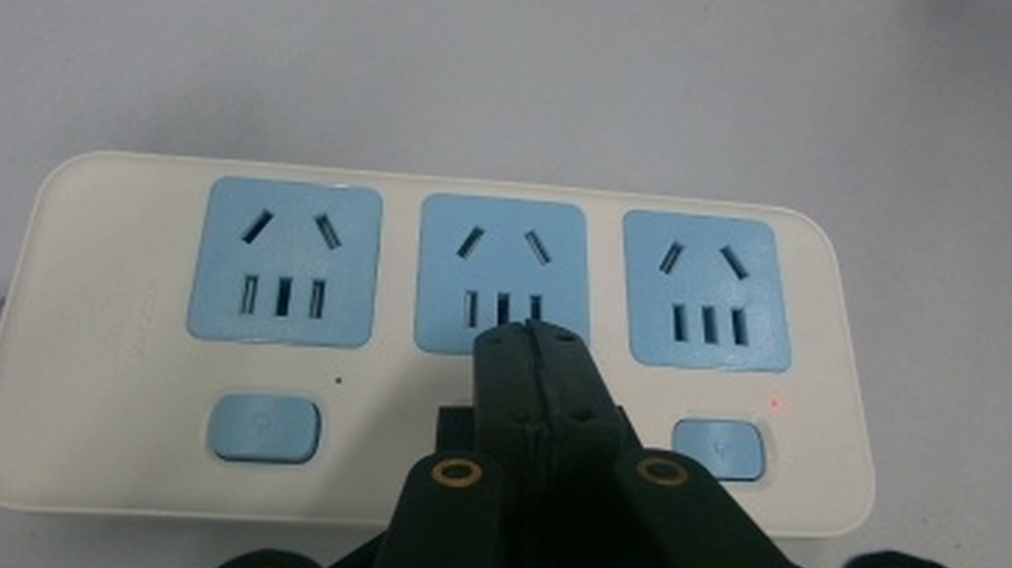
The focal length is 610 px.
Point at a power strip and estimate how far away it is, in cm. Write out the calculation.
Location: (250, 306)
Edges: (1, 329), (852, 365)
Size in the image = √((852 − 1)² + (365 − 329)²) = 852 px
Physical size ≈ 16.5 cm
Depth = focal length × physical size / size in the image = 610 × 16.5 / 852 = 11.8 cm
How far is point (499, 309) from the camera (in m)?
0.122
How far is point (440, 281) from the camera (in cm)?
12.0
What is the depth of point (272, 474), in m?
0.107
